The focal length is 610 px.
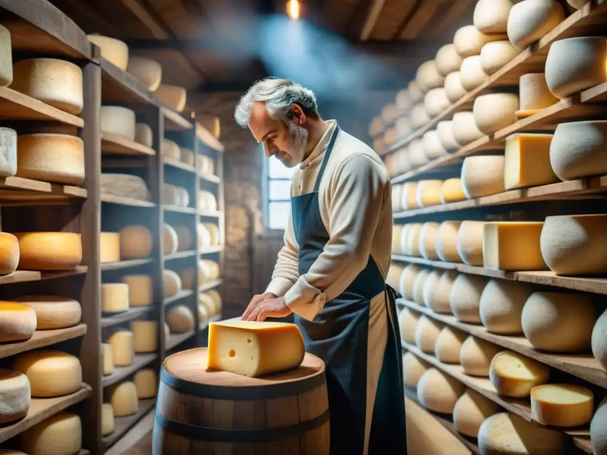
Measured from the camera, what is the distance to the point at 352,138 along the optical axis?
2.04 metres

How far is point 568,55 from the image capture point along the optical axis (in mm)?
2252

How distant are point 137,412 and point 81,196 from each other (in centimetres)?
160

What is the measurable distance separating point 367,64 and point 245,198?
1.95 meters

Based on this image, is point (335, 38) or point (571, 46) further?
point (335, 38)

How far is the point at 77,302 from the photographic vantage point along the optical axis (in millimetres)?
2977

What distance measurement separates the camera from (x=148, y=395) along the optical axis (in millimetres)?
4199

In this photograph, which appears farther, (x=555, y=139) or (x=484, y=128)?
(x=484, y=128)

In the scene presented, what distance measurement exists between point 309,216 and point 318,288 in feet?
1.08

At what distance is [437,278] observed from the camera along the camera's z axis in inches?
158

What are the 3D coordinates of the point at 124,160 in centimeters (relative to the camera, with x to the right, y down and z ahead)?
(-126, -47, 433)

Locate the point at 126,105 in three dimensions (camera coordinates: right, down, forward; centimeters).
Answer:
(-121, -83, 419)

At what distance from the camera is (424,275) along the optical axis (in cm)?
433

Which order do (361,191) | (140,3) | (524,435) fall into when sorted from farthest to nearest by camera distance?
(140,3), (524,435), (361,191)

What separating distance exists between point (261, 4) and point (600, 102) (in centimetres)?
299

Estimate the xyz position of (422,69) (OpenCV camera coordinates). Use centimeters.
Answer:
(83, -110, 427)

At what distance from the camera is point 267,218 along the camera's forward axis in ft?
22.3

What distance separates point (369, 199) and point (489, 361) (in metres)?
1.88

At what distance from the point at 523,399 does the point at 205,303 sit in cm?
348

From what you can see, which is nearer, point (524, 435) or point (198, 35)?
point (524, 435)

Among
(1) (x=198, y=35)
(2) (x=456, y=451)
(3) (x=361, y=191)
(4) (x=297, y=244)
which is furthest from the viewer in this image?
(1) (x=198, y=35)

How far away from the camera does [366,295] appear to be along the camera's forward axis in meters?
1.96

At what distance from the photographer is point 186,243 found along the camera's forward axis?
5.18 meters
